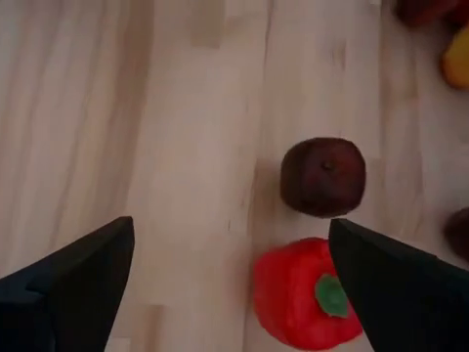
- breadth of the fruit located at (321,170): 6.3 centimeters
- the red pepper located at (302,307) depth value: 20.4 centimeters
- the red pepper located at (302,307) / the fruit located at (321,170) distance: 9.6 centimeters
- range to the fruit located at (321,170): 23.2 centimeters
